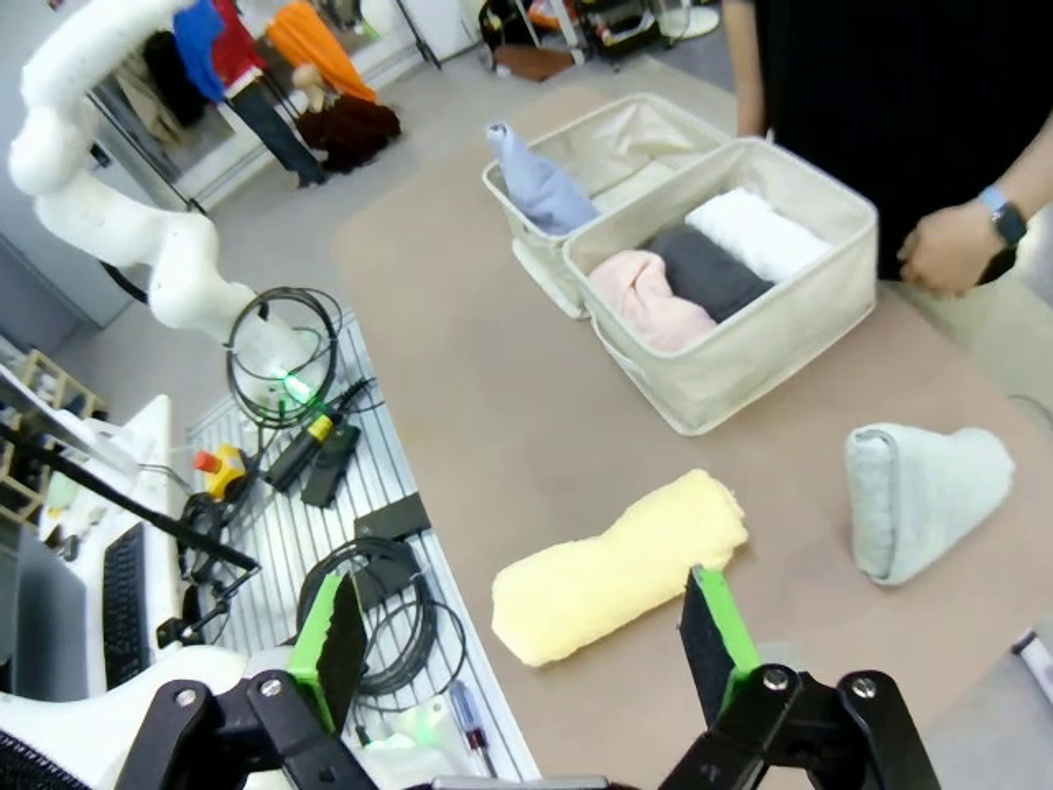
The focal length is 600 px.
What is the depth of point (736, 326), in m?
0.50
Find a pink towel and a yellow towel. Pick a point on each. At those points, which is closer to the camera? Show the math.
Pink towel: pixel (630, 280), depth ~ 62.2 cm
Yellow towel: pixel (571, 593), depth ~ 49.2 cm
Compare the depths: 49.2 < 62.2
Answer: yellow towel
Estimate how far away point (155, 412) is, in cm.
124.2
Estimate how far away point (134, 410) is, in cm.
293.0
